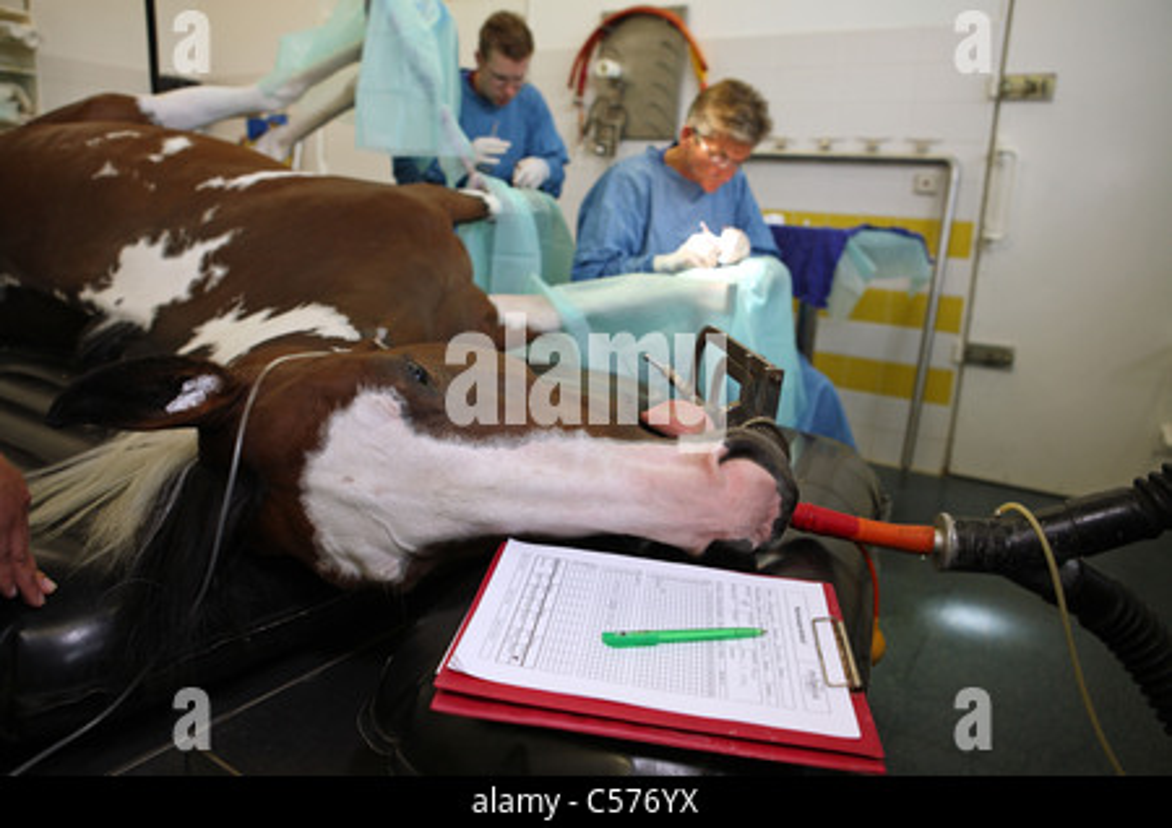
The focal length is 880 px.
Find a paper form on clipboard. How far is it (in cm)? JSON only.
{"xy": [668, 678], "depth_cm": 61.6}
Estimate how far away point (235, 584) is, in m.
0.788
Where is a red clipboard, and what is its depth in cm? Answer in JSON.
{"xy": [652, 719], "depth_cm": 57.2}
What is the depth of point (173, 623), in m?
0.732
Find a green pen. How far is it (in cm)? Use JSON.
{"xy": [678, 636], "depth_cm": 65.8}
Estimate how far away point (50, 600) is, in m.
0.695
